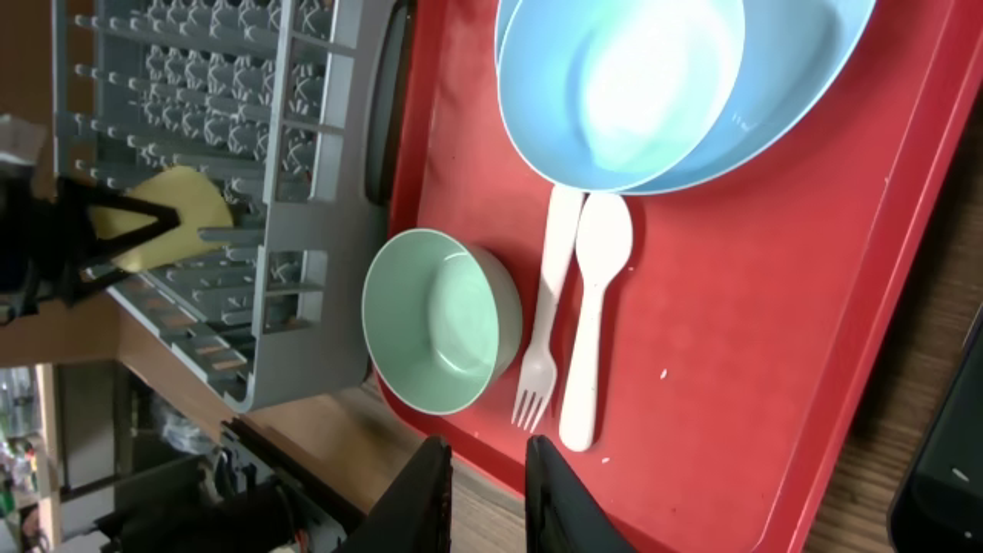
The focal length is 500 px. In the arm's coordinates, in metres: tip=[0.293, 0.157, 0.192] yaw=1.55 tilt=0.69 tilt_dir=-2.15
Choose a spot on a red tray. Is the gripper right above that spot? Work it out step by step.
Red tray: pixel (738, 354)
Where the gripper would land: (709, 318)
Error right in the image ≈ 0.014 m
Error up in the image ≈ -0.017 m
Image right, in the arm's axes = (cos(yaw), sin(yaw)) = (cos(1.55), sin(1.55)) = (0.021, 1.000)
Image up, in the arm's axes = (-sin(yaw), cos(yaw)) = (-1.000, 0.021)
Move = error right * image right + error up * image up = 0.014 * (0.021, 1.000) + (-0.017) * (-1.000, 0.021) = (0.017, 0.014) m
Target = tip + move = (0.293, 0.157) + (0.017, 0.014) = (0.310, 0.171) m
Distance to move = sqrt(0.017^2 + 0.014^2) = 0.022 m
Lined up (within 0.02 m)? 0.022 >= 0.02, so no
